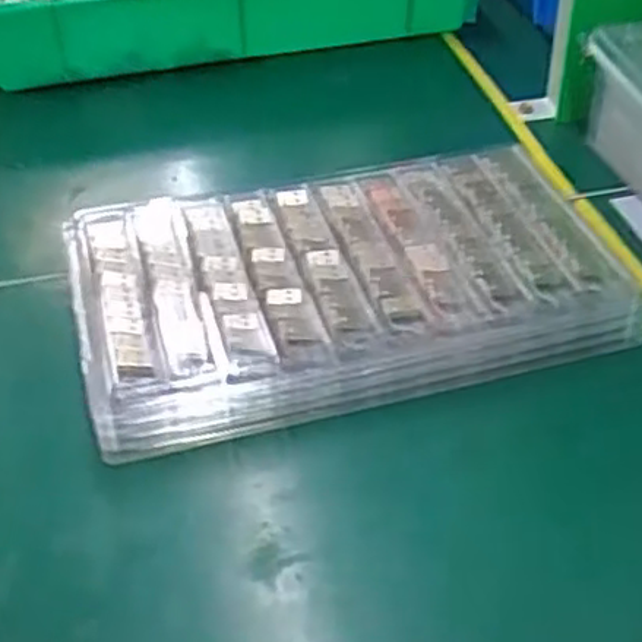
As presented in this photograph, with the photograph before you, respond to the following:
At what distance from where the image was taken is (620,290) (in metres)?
0.51

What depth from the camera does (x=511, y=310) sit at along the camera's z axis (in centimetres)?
50.0

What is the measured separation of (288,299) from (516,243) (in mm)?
136

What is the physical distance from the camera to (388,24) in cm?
83.1

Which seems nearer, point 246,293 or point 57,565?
point 57,565

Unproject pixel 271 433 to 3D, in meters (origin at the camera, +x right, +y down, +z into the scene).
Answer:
(-0.025, 0.058, 0.481)

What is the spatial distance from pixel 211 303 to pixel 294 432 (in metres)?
0.08

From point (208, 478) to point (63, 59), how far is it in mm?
457

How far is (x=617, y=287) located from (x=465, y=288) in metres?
0.08

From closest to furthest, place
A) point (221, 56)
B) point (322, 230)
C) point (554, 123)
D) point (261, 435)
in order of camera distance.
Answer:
point (261, 435) → point (322, 230) → point (554, 123) → point (221, 56)

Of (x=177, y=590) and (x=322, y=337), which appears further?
(x=322, y=337)

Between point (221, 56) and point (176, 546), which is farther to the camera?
point (221, 56)

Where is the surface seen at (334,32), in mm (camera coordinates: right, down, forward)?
(12, -254, 828)

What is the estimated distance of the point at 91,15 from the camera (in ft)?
2.47

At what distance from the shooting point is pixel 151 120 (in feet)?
2.60

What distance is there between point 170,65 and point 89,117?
0.273 ft

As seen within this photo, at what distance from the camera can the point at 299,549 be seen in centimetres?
42.6

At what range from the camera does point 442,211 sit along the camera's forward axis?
564mm

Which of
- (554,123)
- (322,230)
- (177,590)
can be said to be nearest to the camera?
(177,590)

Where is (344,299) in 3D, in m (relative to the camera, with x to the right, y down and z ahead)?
(0.013, -0.012, 0.508)

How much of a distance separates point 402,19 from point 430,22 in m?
0.03

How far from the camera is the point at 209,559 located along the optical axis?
0.42 m

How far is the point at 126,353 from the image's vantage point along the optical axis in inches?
18.88
